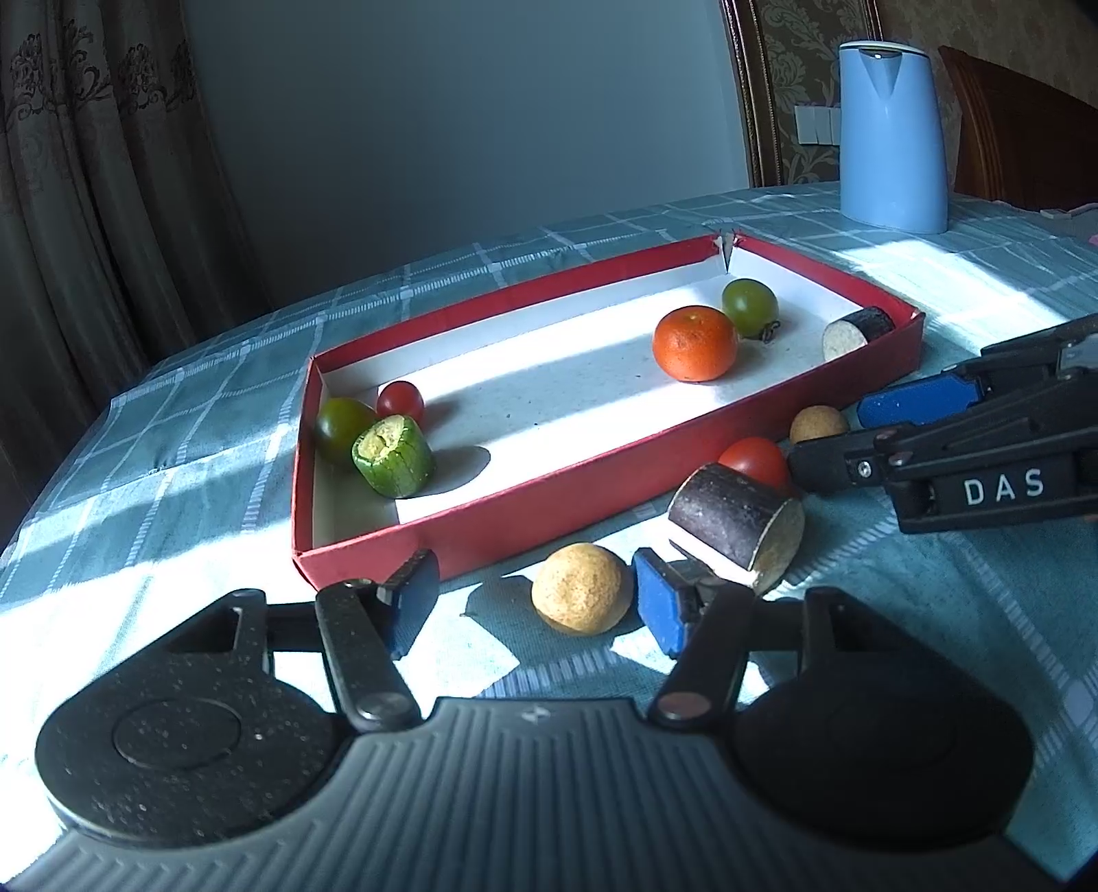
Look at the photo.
Q: Which side should I shove the tall blue kettle from, right or left, so it slides out of the frame across the closer side edge?
A: left
Q: If a sheet slid horizontally across the camera's lens and covered the orange at (x=695, y=342) before the small red tomato at (x=398, y=398), which side did it come in from, left or right?
A: right
Q: If this photo were rotated 90 degrees clockwise, would the orange at (x=695, y=342) end up below or above the small red tomato at (x=398, y=398)?
A: below
Q: From the camera's view, can you rule out the green fruit at (x=394, y=460) being to the left of the tall blue kettle?
A: no
Q: If the tall blue kettle and the orange at (x=695, y=342) were lined up directly in front of the lens without changing how far each is from it, which would be at least partly hidden, the orange at (x=695, y=342) or the tall blue kettle?
A: the tall blue kettle
Q: With y pointing up, when moving the mouse from the small red tomato at (x=398, y=398) to the tall blue kettle, is the vertical offset negative or positive?
A: positive
